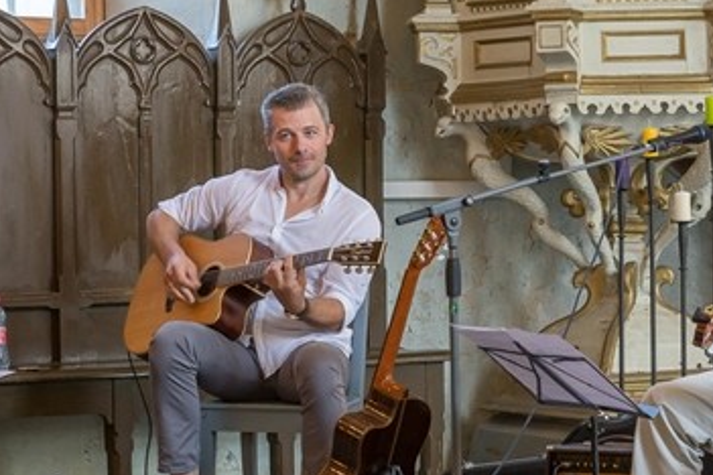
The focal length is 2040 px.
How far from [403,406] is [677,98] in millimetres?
2567

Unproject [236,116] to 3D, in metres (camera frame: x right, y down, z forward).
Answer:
(-0.45, -0.46, 7.78)

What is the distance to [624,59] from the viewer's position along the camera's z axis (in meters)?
7.50

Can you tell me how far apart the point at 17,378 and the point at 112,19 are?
1476 millimetres

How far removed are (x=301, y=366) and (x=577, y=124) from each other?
6.70 ft

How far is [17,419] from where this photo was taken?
7447mm

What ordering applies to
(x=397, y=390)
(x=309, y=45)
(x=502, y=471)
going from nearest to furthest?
(x=397, y=390), (x=502, y=471), (x=309, y=45)

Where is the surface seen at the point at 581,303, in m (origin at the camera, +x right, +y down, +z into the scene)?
(0.91, 0.27, 8.25)

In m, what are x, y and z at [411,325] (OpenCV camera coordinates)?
(0.22, 0.36, 8.34)

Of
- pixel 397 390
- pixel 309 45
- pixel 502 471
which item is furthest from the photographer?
pixel 309 45

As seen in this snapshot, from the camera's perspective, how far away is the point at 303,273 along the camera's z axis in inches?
234

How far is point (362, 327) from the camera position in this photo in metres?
6.20

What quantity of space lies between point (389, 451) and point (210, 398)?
1.09 m

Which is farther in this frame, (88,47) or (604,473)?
(88,47)

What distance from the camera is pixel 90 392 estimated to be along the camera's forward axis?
7139 millimetres

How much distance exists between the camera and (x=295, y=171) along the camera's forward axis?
20.2 feet

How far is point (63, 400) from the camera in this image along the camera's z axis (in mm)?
7095

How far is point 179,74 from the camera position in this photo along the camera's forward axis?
772 centimetres

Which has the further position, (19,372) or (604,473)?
(19,372)

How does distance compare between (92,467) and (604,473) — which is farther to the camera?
(92,467)

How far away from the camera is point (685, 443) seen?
4795mm

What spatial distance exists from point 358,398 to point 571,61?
6.32 feet

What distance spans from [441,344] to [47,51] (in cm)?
204
